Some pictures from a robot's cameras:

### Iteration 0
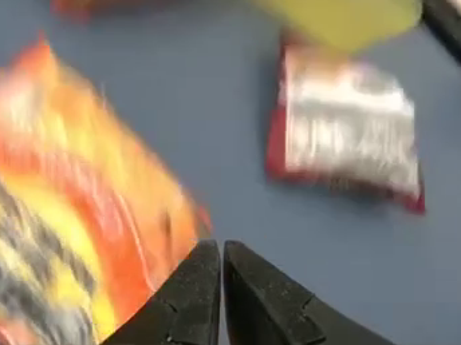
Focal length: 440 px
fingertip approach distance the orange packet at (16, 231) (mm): 51

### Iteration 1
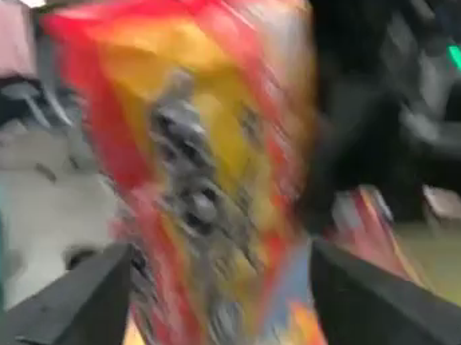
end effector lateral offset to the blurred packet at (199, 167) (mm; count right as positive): -5

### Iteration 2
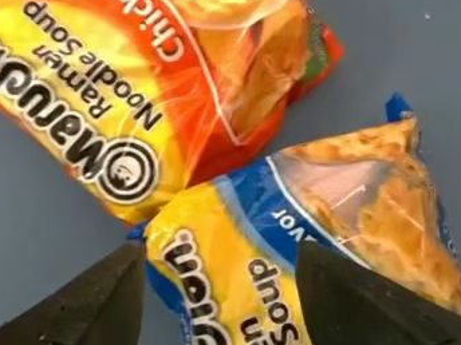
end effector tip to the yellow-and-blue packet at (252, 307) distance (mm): 33
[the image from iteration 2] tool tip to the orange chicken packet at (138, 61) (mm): 77
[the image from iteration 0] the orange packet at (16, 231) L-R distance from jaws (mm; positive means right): -73
